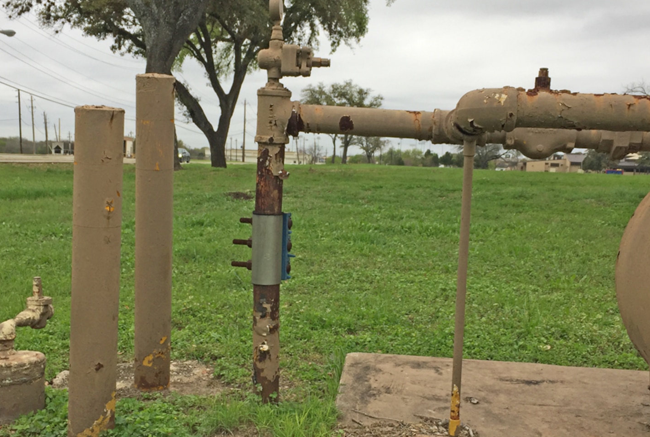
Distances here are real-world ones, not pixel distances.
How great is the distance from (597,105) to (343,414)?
1.87 m

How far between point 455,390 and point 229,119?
80.0 ft

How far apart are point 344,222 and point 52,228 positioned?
444cm

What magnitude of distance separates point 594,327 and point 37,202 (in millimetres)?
10622

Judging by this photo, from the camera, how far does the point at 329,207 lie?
12472 millimetres

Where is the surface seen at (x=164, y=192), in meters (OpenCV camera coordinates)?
(-0.89, -0.15, 3.46)

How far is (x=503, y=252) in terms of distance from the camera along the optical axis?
8.07 meters

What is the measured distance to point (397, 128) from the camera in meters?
2.92

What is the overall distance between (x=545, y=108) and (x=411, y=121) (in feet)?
2.05

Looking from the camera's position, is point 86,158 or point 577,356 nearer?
point 86,158

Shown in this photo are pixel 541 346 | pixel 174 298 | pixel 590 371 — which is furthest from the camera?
pixel 174 298

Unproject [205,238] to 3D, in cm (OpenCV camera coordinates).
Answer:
(-167, 27, 873)

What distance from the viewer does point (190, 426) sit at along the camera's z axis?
3.08m

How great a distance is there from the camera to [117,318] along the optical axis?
2879mm

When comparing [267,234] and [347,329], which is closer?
[267,234]

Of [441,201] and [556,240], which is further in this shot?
[441,201]

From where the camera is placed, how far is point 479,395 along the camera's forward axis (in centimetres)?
343

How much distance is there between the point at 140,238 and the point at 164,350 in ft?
2.14

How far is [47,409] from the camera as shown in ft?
10.5

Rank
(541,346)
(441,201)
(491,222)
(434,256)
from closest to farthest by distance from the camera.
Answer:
(541,346)
(434,256)
(491,222)
(441,201)

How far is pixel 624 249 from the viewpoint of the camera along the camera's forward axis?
10.1 feet

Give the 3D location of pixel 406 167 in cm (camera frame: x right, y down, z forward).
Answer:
(427, -268, 3255)

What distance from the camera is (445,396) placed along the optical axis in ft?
11.1
